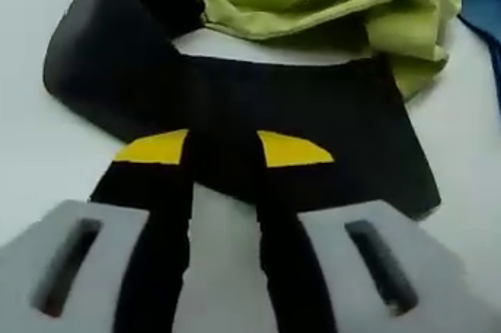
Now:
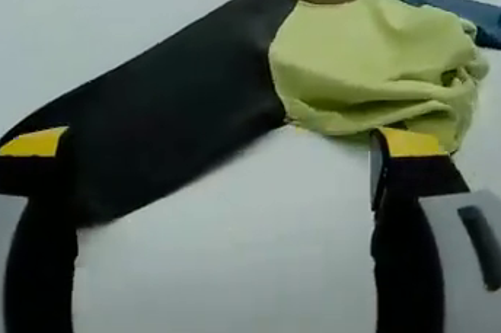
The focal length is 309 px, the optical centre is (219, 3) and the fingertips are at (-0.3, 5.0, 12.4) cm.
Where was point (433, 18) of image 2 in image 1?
out of view
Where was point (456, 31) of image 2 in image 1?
out of view
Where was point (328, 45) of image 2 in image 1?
out of view
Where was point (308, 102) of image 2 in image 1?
[233, 2]
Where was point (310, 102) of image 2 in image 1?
[237, 2]
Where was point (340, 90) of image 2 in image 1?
out of view
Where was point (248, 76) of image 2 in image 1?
out of view
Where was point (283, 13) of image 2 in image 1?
out of view
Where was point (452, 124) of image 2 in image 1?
[430, 14]
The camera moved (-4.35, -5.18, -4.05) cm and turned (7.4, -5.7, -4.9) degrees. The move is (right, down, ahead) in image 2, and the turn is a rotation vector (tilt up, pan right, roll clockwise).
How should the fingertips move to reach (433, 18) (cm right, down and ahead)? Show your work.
In image 1: out of view, so can't triangulate
Estimated depth ≈ 24.4 cm
Right of the camera ≈ 20.5 cm
Down from the camera ≈ 1.4 cm
Offset = (right, down, depth) − fingertips = (20.5, 1.4, 24.4) − (-0.3, 5.0, 12.4) = (20.8, -3.6, 12.0) cm
Between the fingers? no
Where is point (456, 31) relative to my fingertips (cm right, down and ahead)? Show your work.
In image 1: out of view, so can't triangulate
Estimated depth ≈ 21.3 cm
Right of the camera ≈ 21.0 cm
Down from the camera ≈ 2.5 cm
Offset = (right, down, depth) − fingertips = (21.0, 2.5, 21.3) − (-0.3, 5.0, 12.4) = (21.3, -2.5, 8.9) cm
Between the fingers? no
